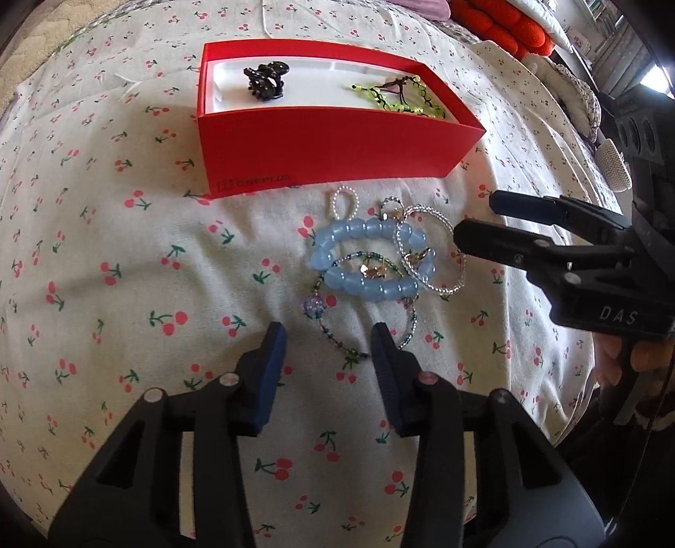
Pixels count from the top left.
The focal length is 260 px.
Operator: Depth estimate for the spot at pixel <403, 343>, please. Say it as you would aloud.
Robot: thirteen centimetres
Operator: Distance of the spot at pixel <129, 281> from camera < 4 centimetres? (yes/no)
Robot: no
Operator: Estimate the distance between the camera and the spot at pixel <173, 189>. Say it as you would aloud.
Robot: twelve centimetres
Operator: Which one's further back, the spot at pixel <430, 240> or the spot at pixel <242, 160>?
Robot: the spot at pixel <430, 240>
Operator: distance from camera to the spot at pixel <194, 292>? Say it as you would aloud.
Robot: eleven centimetres
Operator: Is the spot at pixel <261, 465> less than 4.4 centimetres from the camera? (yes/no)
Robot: no
